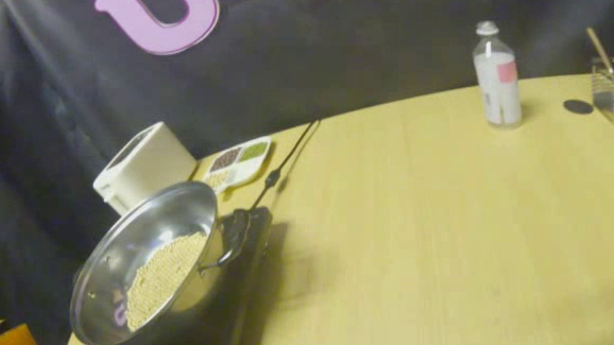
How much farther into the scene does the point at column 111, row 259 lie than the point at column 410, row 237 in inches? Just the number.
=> 2.7
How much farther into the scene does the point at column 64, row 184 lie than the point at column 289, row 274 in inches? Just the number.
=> 14.8
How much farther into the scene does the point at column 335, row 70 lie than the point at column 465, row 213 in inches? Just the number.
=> 11.6
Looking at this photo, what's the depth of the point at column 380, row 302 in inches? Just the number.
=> 13.5
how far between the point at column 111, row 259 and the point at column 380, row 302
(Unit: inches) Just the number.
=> 16.7
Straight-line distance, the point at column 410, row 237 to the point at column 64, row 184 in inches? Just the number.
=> 37.0
